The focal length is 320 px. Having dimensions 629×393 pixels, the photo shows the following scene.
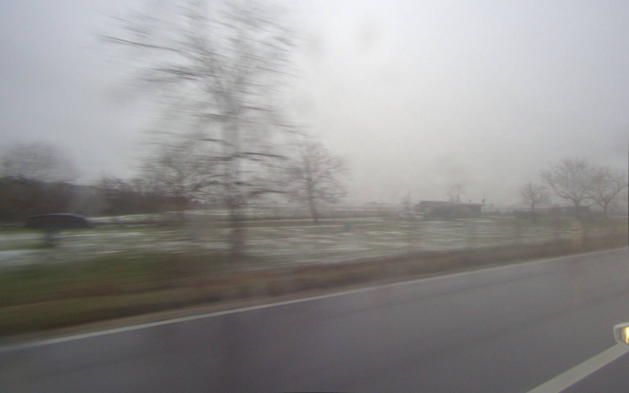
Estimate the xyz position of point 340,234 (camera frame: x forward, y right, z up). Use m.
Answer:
(24.39, 1.79, -2.57)

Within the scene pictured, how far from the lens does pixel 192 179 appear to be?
1478 cm

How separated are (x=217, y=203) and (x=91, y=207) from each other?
199 feet

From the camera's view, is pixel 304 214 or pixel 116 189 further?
pixel 304 214

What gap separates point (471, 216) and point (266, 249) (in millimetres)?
9849

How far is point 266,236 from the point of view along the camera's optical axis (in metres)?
22.8

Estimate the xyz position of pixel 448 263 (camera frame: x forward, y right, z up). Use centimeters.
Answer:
(901, 368, -172)

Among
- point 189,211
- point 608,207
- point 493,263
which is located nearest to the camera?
point 189,211

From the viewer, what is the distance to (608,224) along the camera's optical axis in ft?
73.6

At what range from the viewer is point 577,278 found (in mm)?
11983

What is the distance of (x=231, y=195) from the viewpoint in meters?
14.3

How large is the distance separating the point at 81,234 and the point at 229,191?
650 inches

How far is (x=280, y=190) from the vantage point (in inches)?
528

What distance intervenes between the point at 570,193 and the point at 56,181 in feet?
232

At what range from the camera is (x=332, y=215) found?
54636mm

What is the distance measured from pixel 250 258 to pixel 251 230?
1460 centimetres

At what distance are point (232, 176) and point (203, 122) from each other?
2.89 meters

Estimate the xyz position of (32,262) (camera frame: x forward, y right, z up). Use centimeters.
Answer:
(1282, -1131, -242)

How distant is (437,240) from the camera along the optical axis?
798 inches

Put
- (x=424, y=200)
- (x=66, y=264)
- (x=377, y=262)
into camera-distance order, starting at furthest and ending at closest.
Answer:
(x=424, y=200), (x=66, y=264), (x=377, y=262)

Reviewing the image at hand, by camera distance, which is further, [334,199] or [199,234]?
[334,199]

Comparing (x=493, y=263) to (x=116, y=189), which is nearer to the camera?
(x=493, y=263)

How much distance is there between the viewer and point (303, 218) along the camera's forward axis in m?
45.5
